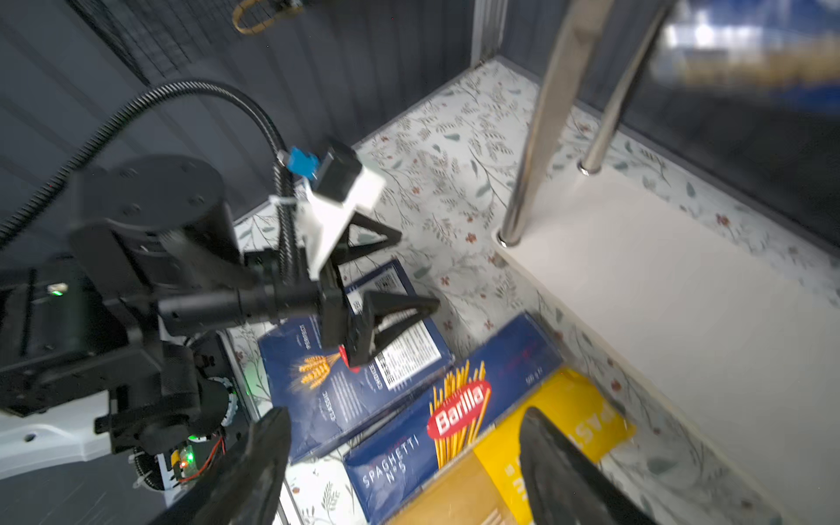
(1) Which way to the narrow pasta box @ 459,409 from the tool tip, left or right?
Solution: right
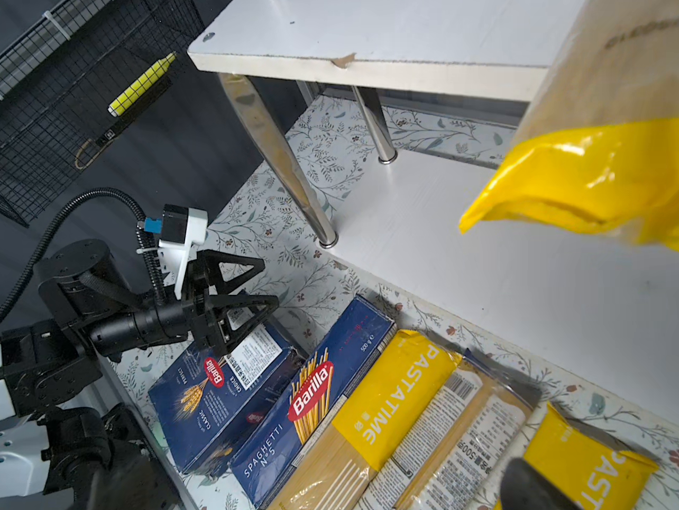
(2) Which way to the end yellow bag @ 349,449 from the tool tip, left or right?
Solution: right
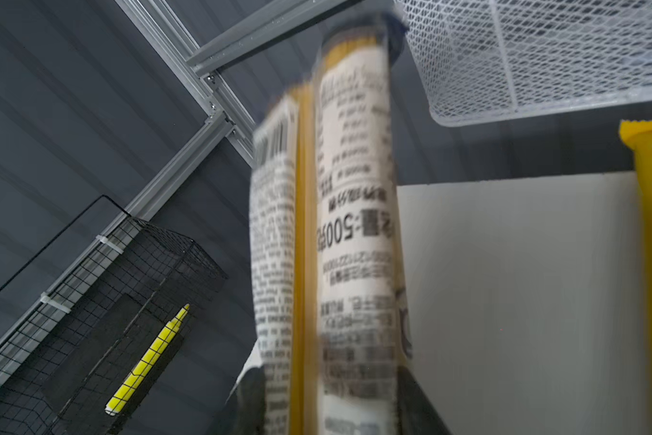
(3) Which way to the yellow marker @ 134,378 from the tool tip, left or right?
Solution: left
